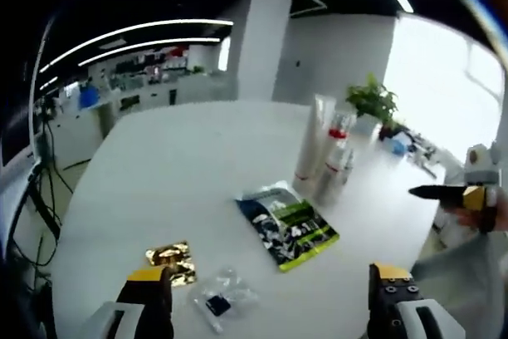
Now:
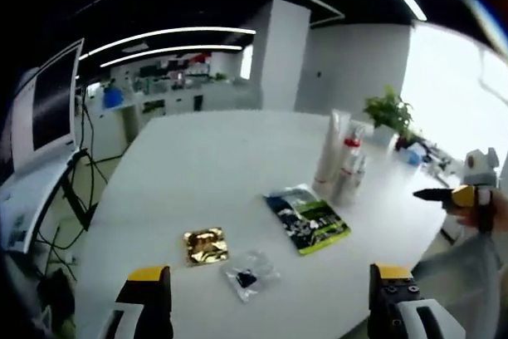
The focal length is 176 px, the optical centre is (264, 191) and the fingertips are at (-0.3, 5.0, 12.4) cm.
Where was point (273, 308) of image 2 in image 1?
[252, 338]
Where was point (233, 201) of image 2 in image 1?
[202, 207]
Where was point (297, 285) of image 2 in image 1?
[279, 309]
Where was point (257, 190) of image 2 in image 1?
[229, 193]
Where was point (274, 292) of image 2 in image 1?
[252, 318]
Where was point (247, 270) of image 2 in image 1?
[219, 295]
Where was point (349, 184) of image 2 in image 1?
[335, 182]
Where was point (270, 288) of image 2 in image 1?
[247, 315]
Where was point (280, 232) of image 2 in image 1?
[256, 243]
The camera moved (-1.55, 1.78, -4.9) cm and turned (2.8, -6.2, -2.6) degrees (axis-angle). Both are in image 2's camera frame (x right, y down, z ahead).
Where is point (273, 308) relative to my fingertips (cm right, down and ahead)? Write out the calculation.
Match in image 1: (252, 338)
Lens distortion: too large to triangulate
Estimated depth ≈ 18.1 cm
Right of the camera ≈ 1.1 cm
Down from the camera ≈ 14.2 cm
From the fingertips = (right, down, depth) − fingertips = (1.1, 14.2, 18.1) − (-0.3, 5.0, 12.4) = (1.4, 9.2, 5.7) cm
Between the fingers? no
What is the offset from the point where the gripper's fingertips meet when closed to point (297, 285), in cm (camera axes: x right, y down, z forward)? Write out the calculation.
Match in image 1: (279, 309)
Lens distortion: too large to triangulate
Estimated depth ≈ 20.9 cm
Right of the camera ≈ 4.4 cm
Down from the camera ≈ 12.5 cm
From the fingertips = (right, down, depth) − fingertips = (4.4, 12.5, 20.9) − (-0.3, 5.0, 12.4) = (4.7, 7.5, 8.5) cm
Between the fingers? no
